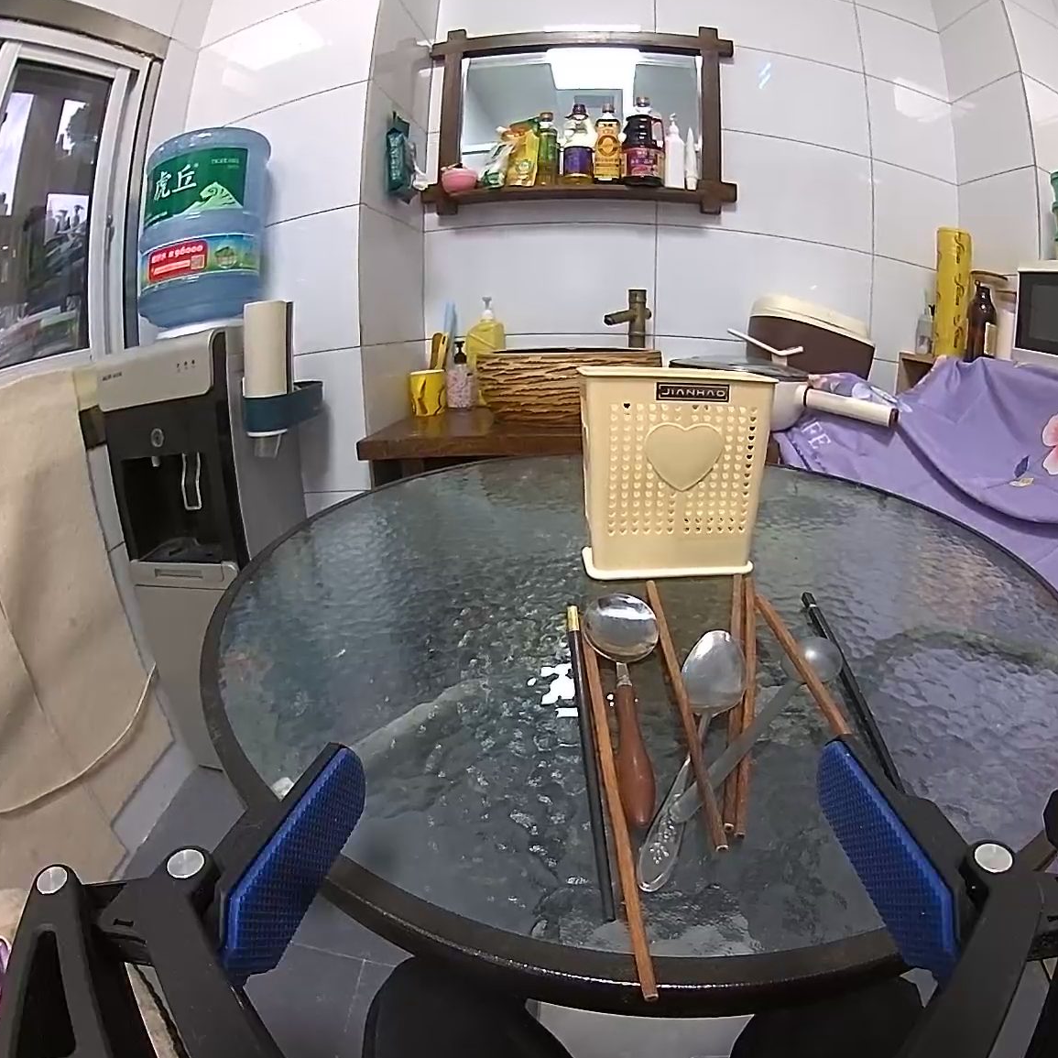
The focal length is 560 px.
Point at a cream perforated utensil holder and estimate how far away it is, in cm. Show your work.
Position in the image: (675, 472)
Edges: (584, 473), (762, 473)
Size in pixels = 762 - 584 = 178 px
Real size ≈ 13.4 cm
Distance = focal length * real size / size in pixels = 560 * 13.4 / 178 = 42.2 cm
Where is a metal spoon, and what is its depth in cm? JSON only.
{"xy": [714, 669], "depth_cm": 29.2}
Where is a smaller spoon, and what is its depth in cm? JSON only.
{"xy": [820, 659], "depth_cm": 31.0}
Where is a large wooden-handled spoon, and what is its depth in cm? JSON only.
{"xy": [620, 627], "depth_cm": 32.9}
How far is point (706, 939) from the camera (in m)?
0.168
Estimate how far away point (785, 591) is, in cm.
42.4
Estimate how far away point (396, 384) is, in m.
1.166
